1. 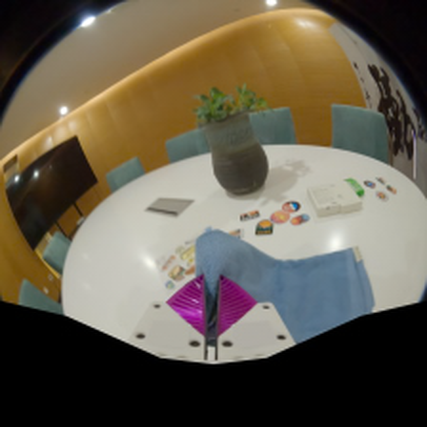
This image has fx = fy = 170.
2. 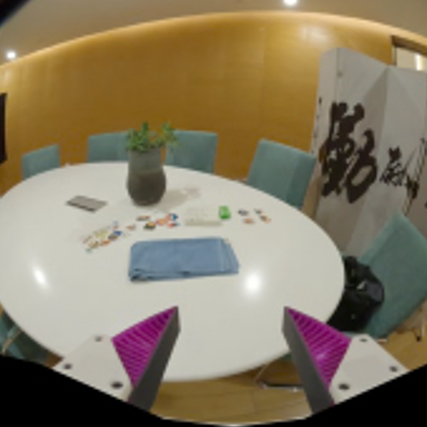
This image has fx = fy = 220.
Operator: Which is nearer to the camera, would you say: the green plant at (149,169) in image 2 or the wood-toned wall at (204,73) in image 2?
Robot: Out of the green plant at (149,169) in image 2 and the wood-toned wall at (204,73) in image 2, closest to the camera is the green plant.
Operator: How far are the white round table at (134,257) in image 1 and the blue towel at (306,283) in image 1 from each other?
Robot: The segment joining the white round table at (134,257) in image 1 and the blue towel at (306,283) in image 1 has a length of 0.530 m.
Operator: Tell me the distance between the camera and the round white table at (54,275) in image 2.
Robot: In camera coordinates, the round white table at (54,275) in image 2 has a depth of 0.617 m.
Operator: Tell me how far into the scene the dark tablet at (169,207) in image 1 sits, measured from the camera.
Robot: The distance between the lens and the dark tablet at (169,207) in image 1 is 0.752 m.
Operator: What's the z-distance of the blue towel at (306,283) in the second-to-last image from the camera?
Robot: The scene depth at the blue towel at (306,283) in the second-to-last image is 0.246 m.
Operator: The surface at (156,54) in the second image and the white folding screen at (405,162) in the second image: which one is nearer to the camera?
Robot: Of the surface at (156,54) in the second image and the white folding screen at (405,162) in the second image, nearest the camera position is the white folding screen at (405,162) in the second image.
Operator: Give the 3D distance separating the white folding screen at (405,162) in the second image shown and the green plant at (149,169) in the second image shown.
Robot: Taking depth into account, the white folding screen at (405,162) in the second image shown and the green plant at (149,169) in the second image shown are 1.566 m apart.
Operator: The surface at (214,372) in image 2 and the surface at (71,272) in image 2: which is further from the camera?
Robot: Of the pair the surface at (214,372) in image 2 and the surface at (71,272) in image 2, the one farther out is the surface at (71,272) in image 2.
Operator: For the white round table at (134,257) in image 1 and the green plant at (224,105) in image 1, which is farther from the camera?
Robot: Comparing the white round table at (134,257) in image 1 with the green plant at (224,105) in image 1, the object at greater depth is the white round table.
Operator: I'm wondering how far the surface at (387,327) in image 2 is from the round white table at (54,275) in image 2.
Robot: The 3D distance between the round white table at (54,275) in image 2 and the surface at (387,327) in image 2 comes to 1.306 m.
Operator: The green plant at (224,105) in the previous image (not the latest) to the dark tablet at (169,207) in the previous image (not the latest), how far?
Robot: The actual distance between the green plant at (224,105) in the previous image (not the latest) and the dark tablet at (169,207) in the previous image (not the latest) is close to 0.500 m.
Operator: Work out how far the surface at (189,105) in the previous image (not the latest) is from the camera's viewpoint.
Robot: The picture puts the surface at (189,105) in the previous image (not the latest) at a depth of 2.579 m.
